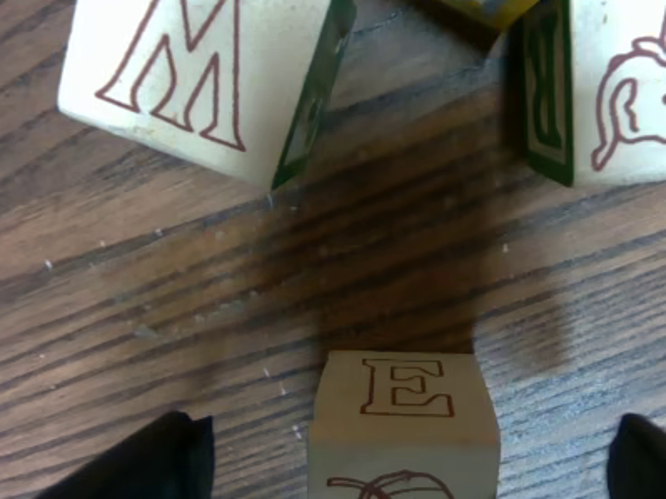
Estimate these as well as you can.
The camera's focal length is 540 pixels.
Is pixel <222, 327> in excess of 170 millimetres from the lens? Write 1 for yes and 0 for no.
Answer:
0
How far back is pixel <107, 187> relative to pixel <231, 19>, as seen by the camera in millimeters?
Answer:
around 39 millimetres
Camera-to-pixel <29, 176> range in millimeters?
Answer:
around 110 millimetres
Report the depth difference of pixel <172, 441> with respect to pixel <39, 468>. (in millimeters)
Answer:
around -40 millimetres
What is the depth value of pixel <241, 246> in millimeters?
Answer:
around 109 millimetres
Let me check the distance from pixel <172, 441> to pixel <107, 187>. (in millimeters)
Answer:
around 51 millimetres
